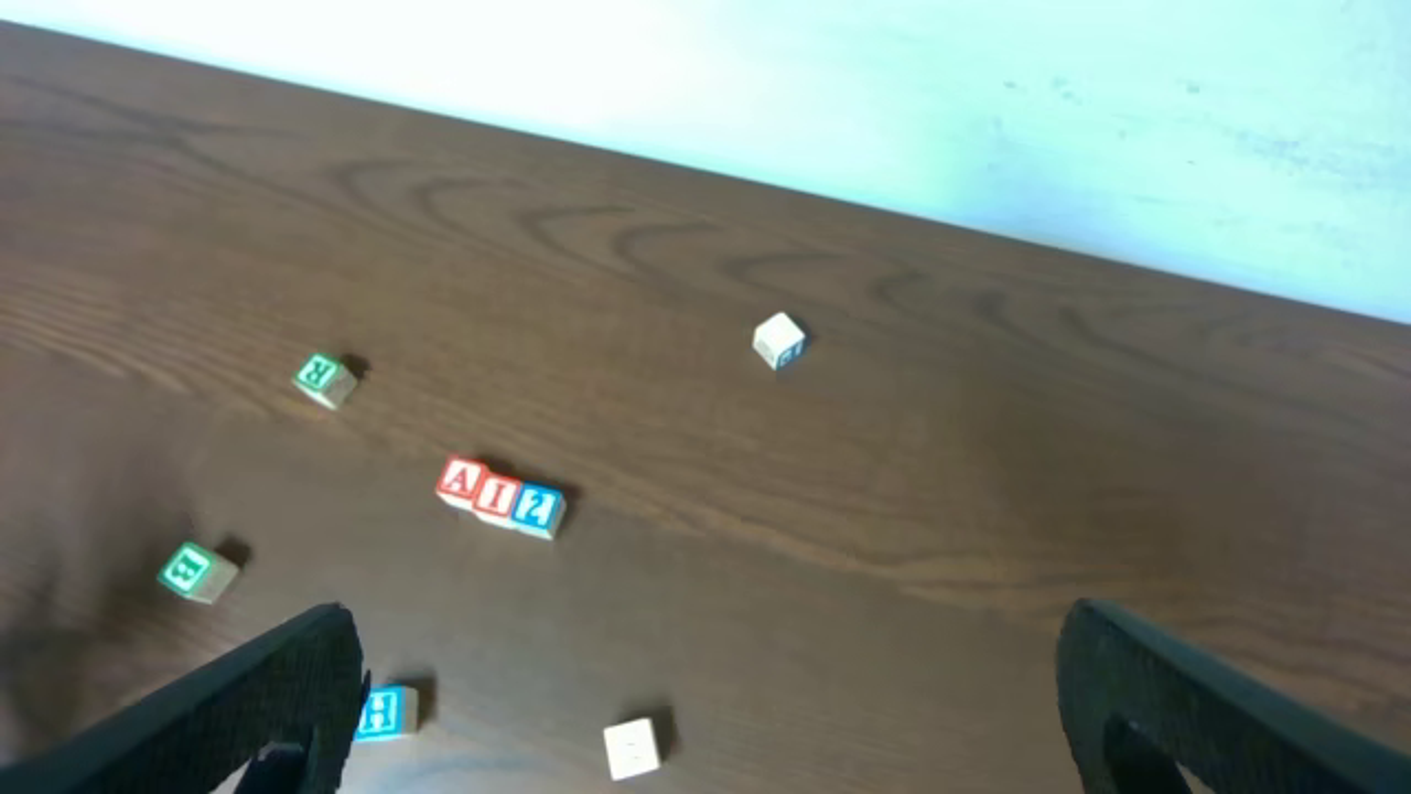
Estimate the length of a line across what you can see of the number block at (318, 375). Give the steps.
True size ≈ 4.0 cm
Edges: (303, 364), (346, 395)
Size in the image = √((346 − 303)² + (395 − 364)²) = 53 px
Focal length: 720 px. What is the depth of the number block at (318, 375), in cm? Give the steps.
Depth = focal length × true size ÷ size in the image = 720 × 4.0 ÷ 53 = 54.3 cm
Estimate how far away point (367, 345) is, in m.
0.612
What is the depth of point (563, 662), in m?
0.503
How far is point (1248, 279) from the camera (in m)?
0.659
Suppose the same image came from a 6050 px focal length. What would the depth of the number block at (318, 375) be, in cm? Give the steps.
Depth = focal length × true size ÷ size in the image = 6050 × 4.0 ÷ 53 = 456.6 cm
